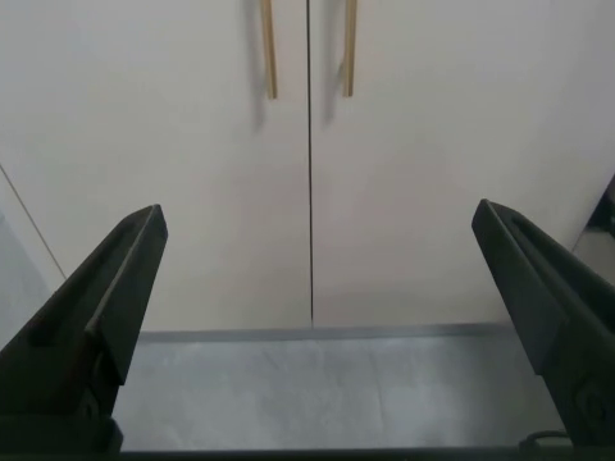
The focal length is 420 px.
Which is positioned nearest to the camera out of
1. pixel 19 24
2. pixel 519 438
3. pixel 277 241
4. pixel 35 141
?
pixel 19 24

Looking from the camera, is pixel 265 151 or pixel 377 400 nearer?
pixel 265 151

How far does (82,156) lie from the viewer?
466 mm

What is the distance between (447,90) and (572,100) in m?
0.136

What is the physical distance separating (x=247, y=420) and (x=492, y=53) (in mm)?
623

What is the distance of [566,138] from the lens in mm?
483

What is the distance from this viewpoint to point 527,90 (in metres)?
0.442

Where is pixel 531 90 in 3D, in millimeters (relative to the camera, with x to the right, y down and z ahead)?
(231, -145, 442)

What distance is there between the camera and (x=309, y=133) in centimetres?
46.8

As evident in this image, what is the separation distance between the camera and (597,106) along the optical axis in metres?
0.458

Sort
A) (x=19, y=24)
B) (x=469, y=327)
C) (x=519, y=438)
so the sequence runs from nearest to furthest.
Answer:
(x=19, y=24)
(x=519, y=438)
(x=469, y=327)

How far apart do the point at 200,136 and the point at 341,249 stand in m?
0.243

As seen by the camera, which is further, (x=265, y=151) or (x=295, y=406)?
(x=295, y=406)

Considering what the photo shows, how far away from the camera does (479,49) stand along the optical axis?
0.412 meters

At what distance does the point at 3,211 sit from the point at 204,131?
0.290m

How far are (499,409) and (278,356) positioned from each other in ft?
1.263

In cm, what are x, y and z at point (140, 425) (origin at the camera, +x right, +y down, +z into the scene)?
(-27.8, 32.4, 67.0)

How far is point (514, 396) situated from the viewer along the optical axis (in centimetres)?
71.8

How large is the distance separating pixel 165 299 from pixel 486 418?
55.3cm

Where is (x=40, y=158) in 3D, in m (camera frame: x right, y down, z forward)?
(-0.307, -0.083, 0.463)

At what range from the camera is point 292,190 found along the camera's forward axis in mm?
512

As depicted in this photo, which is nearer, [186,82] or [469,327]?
[186,82]

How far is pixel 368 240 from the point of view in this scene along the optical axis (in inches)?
22.52
